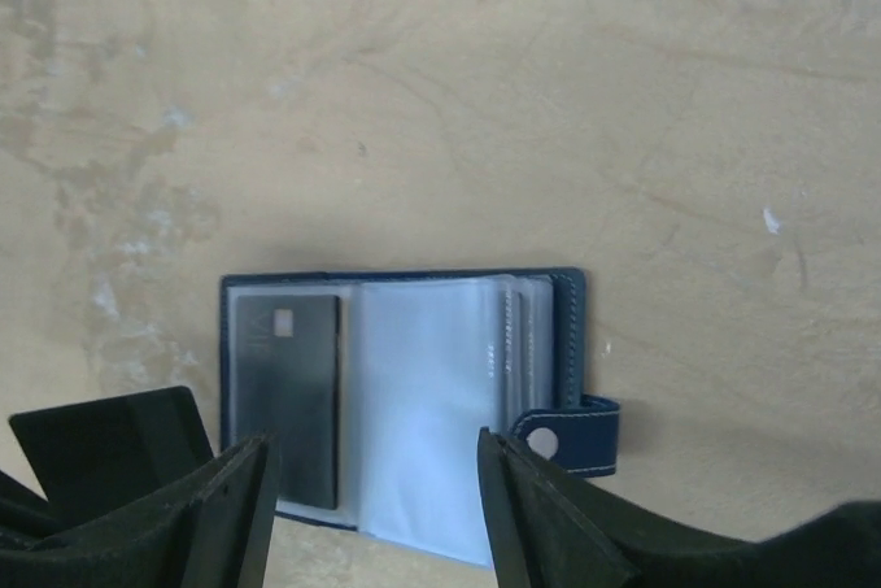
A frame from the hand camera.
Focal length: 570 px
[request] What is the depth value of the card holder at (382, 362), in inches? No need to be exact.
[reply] 8 in
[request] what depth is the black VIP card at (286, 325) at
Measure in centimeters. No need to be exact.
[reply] 23 cm
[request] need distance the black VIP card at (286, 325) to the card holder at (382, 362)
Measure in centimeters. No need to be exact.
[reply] 5 cm
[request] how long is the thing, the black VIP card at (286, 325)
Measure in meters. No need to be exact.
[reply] 0.08 m
